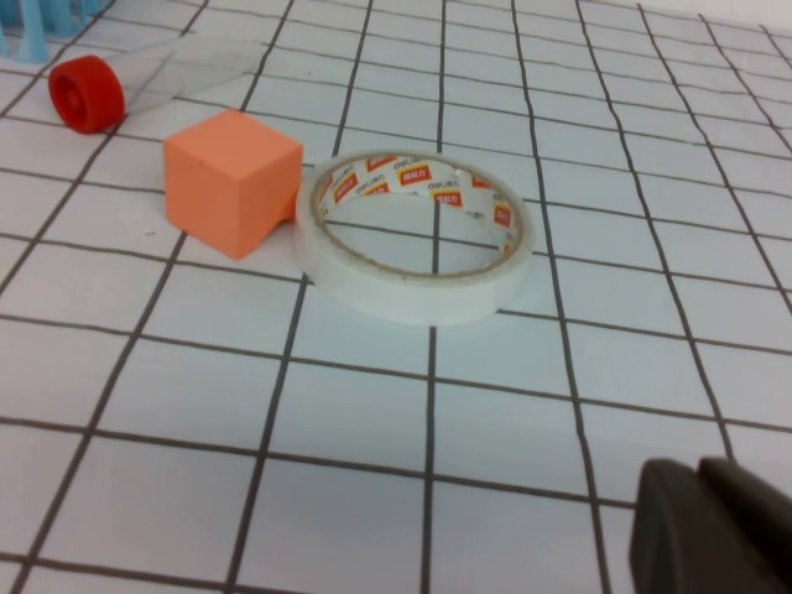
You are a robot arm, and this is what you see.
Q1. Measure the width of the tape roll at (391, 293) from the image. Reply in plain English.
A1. Looks like 8.9 centimeters.

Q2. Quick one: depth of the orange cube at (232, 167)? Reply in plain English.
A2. Maybe 25.6 centimeters.

